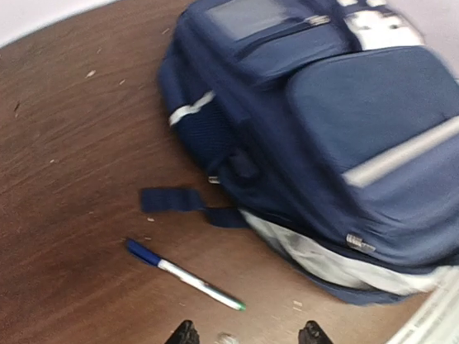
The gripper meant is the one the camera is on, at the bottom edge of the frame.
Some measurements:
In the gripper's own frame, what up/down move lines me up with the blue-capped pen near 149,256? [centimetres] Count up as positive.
-8.8

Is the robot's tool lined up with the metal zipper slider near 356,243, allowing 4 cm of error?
nope

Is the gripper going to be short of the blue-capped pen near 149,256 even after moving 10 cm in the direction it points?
yep

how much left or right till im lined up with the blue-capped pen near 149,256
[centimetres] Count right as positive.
-10.4

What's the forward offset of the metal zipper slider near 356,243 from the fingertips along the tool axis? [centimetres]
9.1

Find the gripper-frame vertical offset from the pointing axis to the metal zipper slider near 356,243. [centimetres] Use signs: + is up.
-2.4

